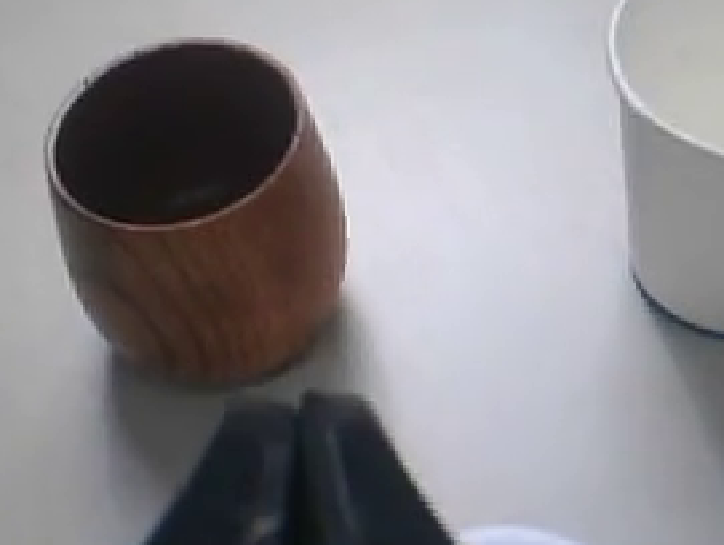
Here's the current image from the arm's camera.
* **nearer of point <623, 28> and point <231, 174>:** Point <623, 28>
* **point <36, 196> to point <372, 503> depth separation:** 0.325 m
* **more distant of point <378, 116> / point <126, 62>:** Point <378, 116>
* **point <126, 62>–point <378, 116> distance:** 0.109 m
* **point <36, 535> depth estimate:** 0.349 m
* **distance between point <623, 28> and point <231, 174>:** 0.120 m
